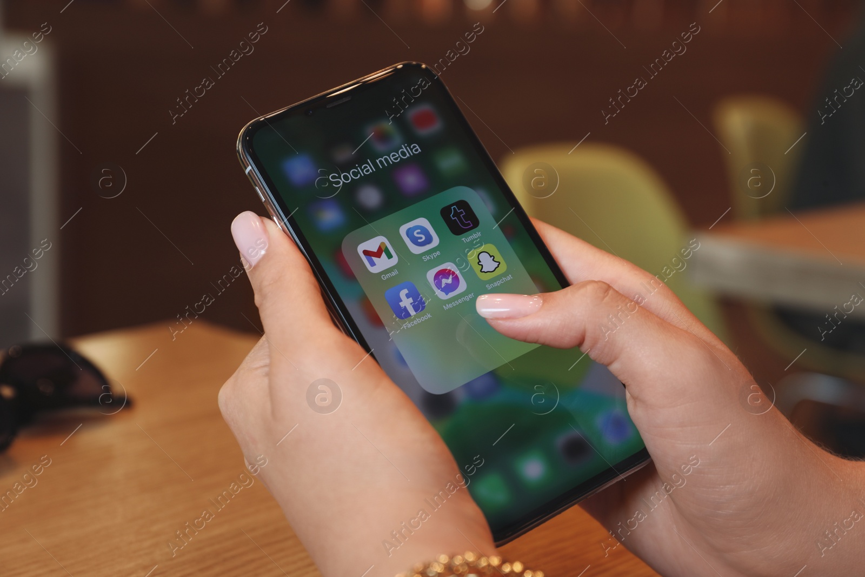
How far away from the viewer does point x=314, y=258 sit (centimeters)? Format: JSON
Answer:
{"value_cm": 29.8}
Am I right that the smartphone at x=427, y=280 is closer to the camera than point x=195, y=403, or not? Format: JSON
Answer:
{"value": true}
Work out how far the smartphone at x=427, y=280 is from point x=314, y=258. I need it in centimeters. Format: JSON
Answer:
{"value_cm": 3.4}
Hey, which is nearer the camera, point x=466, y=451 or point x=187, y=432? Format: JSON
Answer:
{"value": "point x=466, y=451"}
